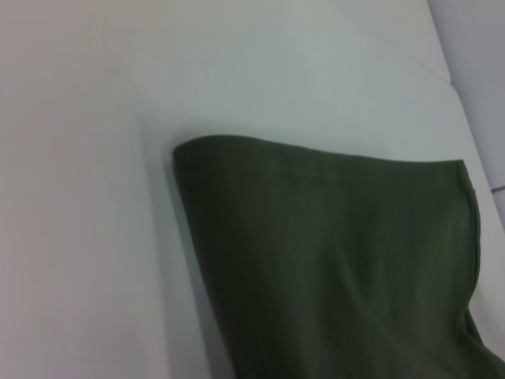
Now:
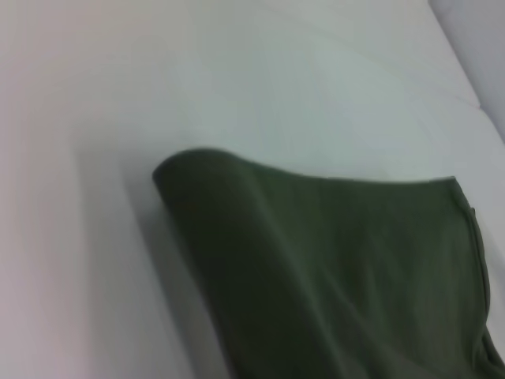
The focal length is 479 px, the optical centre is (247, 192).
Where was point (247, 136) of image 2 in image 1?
[163, 72]
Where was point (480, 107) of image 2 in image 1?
[450, 82]
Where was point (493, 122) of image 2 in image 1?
[461, 100]
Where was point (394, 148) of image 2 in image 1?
[352, 114]
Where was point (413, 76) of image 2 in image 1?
[387, 36]
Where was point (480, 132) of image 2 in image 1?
[446, 109]
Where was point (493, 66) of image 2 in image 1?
[471, 40]
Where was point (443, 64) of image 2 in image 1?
[420, 29]
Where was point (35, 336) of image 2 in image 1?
out of view
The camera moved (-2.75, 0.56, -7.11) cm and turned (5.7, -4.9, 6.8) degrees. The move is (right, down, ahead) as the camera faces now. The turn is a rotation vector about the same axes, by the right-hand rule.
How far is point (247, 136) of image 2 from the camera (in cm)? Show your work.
Match in image 1: (163, 72)
Lens distortion: small
With the camera's turn undone = (163, 72) rotated by (-5.7, 4.9, -6.8) degrees = (195, 131)
Disparity in x = 195 − 247 = -52 px
Pixels from centre = 195 − 247 = -52 px
Depth = (focal length × move right − pixels from centre × move ahead) ÷ disparity = (479 × (-2.75) − (-52) × (-7.11)) ÷ (-52) = (-1317.25 − 369.72) ÷ (-52) = -1686.97 ÷ (-52) = 32.4 cm
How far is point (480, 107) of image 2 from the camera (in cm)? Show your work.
Match in image 1: (450, 82)
Lens distortion: small
With the camera's turn undone = (450, 82) rotated by (-5.7, 4.9, -6.8) degrees = (483, 102)
Disparity in y = 102 − 107 = -5 px, too small to triangulate
Depth by eye ≈ 84.0 cm
